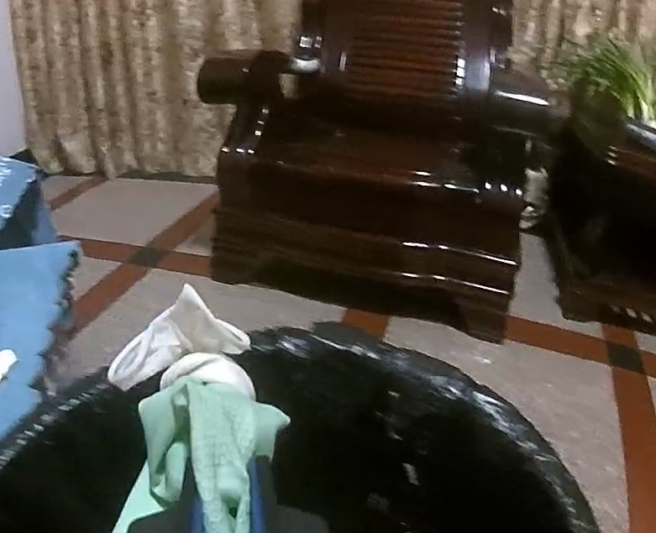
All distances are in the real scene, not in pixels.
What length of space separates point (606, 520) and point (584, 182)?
0.92 m

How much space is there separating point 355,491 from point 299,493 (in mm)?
46

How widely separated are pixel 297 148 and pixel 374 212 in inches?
11.81

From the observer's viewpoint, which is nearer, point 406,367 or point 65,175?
point 406,367

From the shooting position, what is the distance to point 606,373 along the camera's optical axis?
1.12 meters

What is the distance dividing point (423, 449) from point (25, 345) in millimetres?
319

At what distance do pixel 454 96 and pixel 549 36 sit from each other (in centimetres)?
43.8

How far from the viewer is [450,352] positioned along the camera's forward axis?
1.17 m

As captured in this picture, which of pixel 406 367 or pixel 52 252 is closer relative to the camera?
pixel 406 367

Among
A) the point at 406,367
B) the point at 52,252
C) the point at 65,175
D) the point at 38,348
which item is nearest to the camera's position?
the point at 406,367

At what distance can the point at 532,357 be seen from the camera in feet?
3.82

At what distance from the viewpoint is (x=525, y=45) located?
1.55 m

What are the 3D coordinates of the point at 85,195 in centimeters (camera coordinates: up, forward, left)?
(33.9, 207.4, 104.5)

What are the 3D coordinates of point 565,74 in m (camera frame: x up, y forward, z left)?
(0.633, 1.456, -0.783)

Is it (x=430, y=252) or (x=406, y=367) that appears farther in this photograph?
(x=430, y=252)

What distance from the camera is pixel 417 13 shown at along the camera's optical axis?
1.53 metres

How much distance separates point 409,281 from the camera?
1224mm

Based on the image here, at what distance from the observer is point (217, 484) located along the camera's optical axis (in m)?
0.10

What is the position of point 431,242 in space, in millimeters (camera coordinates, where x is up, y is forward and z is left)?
(61, 1191, -242)

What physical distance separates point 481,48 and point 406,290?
0.82 m

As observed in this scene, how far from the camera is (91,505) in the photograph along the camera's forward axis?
27.7 centimetres

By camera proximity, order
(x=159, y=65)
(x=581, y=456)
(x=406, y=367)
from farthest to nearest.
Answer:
1. (x=159, y=65)
2. (x=581, y=456)
3. (x=406, y=367)

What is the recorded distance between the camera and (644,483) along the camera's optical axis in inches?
32.39
